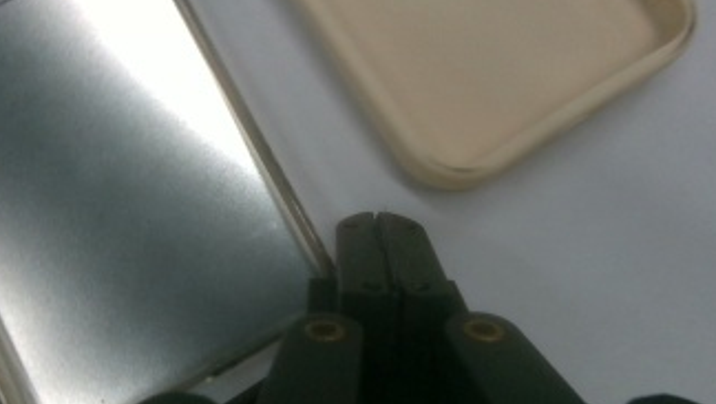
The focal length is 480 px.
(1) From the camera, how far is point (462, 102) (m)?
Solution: 0.115
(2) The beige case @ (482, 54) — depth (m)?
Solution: 0.117
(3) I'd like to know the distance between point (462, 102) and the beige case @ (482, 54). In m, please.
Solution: 0.013
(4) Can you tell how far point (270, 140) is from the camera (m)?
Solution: 0.100
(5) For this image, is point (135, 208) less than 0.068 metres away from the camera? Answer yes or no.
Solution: no
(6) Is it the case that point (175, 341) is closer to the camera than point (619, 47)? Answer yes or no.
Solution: yes
